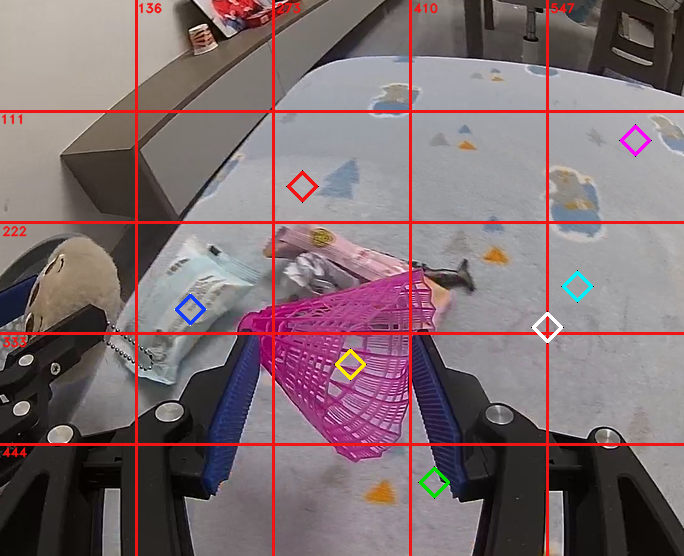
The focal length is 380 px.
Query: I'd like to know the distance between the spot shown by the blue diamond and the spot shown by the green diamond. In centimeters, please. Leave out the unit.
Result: 18
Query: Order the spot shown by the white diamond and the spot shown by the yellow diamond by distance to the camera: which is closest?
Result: spot shown by the yellow diamond
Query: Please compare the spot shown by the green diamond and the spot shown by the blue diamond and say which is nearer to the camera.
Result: spot shown by the green diamond
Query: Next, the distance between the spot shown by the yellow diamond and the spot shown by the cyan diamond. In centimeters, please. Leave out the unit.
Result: 18
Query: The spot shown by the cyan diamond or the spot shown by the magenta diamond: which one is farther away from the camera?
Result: spot shown by the magenta diamond
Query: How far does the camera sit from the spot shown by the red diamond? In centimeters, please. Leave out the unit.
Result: 33
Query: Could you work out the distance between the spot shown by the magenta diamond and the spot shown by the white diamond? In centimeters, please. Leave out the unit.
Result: 27
